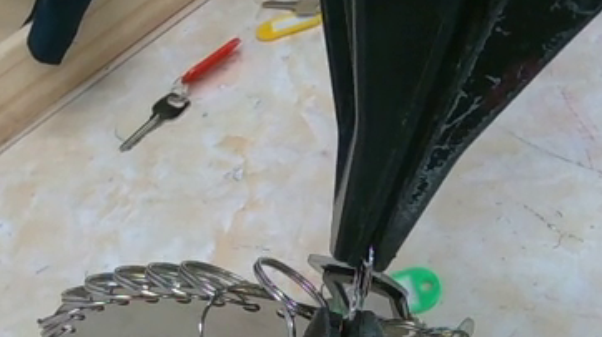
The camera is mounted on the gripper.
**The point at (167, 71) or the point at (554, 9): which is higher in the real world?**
point at (554, 9)

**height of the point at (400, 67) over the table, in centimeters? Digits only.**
17.8

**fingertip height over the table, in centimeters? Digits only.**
11.8

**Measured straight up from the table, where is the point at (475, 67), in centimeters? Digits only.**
17.6

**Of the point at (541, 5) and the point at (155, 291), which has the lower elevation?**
point at (155, 291)

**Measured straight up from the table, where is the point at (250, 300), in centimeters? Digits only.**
12.6

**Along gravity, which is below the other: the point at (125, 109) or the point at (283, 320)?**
point at (125, 109)

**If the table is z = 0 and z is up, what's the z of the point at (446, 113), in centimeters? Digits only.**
16.7

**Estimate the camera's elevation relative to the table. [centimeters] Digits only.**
24.5

